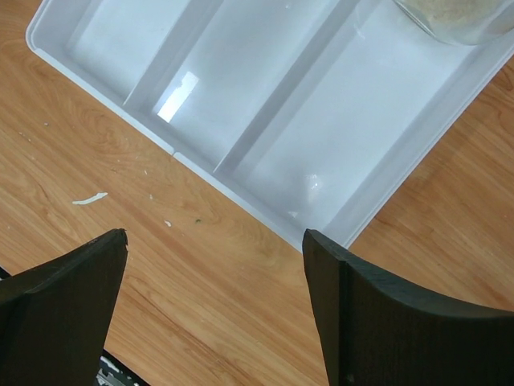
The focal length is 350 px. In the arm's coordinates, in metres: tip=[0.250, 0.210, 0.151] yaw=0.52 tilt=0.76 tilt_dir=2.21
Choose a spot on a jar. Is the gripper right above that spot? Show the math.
Jar: at (463, 22)
Where the gripper would land: (234, 204)
Error right in the image: about 0.132 m
Error up in the image: about 0.109 m
Image right, in the arm's axes = (cos(yaw), sin(yaw)) = (cos(0.52), sin(0.52)) = (0.868, 0.497)
Image up, in the arm's axes = (-sin(yaw), cos(yaw)) = (-0.497, 0.868)
Move = error right * image right + error up * image up = 0.132 * (0.868, 0.497) + 0.109 * (-0.497, 0.868) = (0.060, 0.160) m
Goal = tip + move = (0.250, 0.210) + (0.060, 0.160) = (0.310, 0.370) m
Length of the move = sqrt(0.060^2 + 0.160^2) = 0.171 m
Lined up (within 0.02 m)? 0.171 >= 0.02, so no
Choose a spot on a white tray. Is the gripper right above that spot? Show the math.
White tray: at (299, 96)
Where the gripper would land: (234, 204)
Error right in the image: about 0.046 m
Error up in the image: about 0.078 m
Image right, in the arm's axes = (cos(yaw), sin(yaw)) = (cos(0.52), sin(0.52)) = (0.868, 0.497)
Image up, in the arm's axes = (-sin(yaw), cos(yaw)) = (-0.497, 0.868)
Move = error right * image right + error up * image up = 0.046 * (0.868, 0.497) + 0.078 * (-0.497, 0.868) = (0.001, 0.091) m
Goal = tip + move = (0.250, 0.210) + (0.001, 0.091) = (0.251, 0.301) m
Length of the move = sqrt(0.001^2 + 0.091^2) = 0.091 m
Lined up (within 0.02 m)? 0.091 >= 0.02, so no
